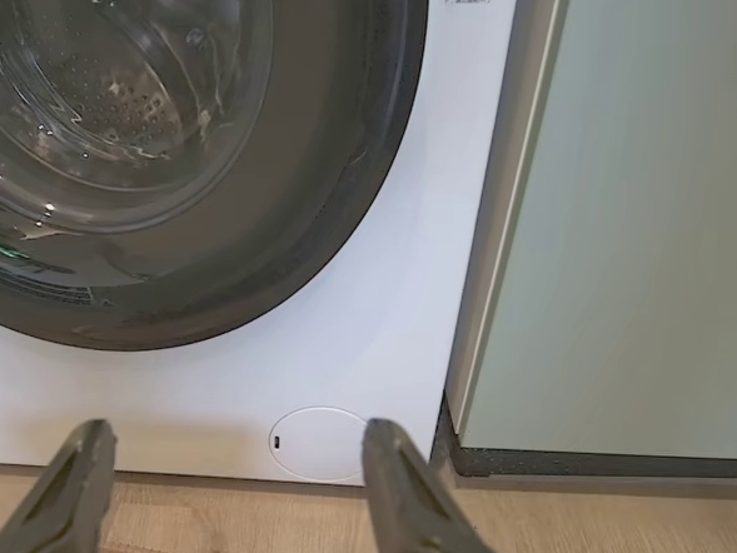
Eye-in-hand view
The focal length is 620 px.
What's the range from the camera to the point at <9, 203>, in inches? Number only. 19.3
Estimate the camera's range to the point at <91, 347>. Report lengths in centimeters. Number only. 52.4
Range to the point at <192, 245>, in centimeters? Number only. 48.8
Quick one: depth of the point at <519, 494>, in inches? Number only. 29.0
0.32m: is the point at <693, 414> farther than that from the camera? Yes
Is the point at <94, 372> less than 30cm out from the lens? No
